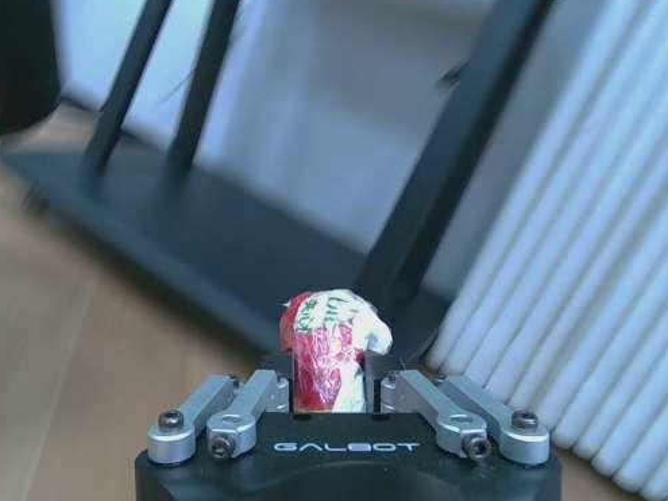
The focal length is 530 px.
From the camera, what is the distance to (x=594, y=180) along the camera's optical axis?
0.644m

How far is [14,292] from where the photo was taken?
652mm

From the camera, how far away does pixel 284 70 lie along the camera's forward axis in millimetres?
987

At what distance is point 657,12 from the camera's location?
591mm

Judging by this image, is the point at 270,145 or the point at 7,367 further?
the point at 270,145

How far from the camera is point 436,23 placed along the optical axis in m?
0.850

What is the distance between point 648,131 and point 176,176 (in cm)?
71.2

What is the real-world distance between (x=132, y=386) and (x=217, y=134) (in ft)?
2.038

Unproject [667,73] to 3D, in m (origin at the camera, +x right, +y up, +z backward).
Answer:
(0.364, 0.194, -0.596)

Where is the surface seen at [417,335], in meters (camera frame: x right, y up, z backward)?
(0.117, -0.120, -0.756)

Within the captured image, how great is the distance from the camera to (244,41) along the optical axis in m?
1.009

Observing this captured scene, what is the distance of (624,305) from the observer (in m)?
0.654

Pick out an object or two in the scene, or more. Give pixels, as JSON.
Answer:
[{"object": "scrap", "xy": [329, 346]}]

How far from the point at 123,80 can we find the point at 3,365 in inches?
18.39

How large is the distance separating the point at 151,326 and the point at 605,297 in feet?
1.892

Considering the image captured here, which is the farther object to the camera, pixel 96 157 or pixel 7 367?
pixel 96 157

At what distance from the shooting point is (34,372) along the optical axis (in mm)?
545

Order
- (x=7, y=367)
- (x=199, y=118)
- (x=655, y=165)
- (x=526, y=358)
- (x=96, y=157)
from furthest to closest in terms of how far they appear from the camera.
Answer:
(x=199, y=118) > (x=96, y=157) > (x=526, y=358) > (x=655, y=165) > (x=7, y=367)
